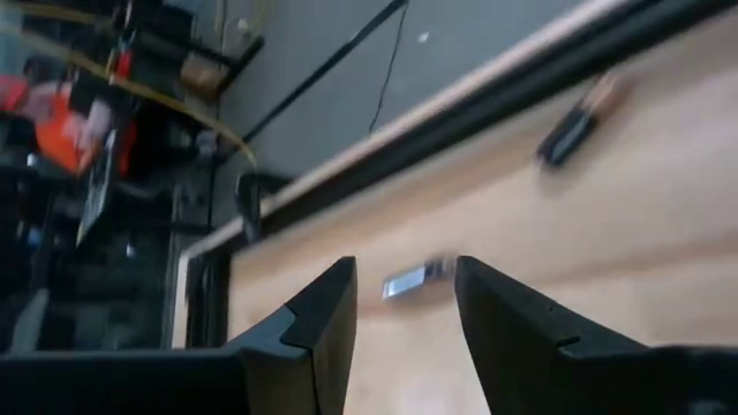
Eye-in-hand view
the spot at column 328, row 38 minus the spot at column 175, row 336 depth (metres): 1.5
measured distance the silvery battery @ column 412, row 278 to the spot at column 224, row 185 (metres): 2.8
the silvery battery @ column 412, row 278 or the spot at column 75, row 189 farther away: spot at column 75, row 189
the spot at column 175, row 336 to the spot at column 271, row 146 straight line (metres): 1.9
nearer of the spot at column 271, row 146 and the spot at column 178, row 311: spot at column 178, row 311
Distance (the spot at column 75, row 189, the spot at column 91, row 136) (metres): 0.5
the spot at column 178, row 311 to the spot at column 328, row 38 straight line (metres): 1.8
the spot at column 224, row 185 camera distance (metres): 2.8
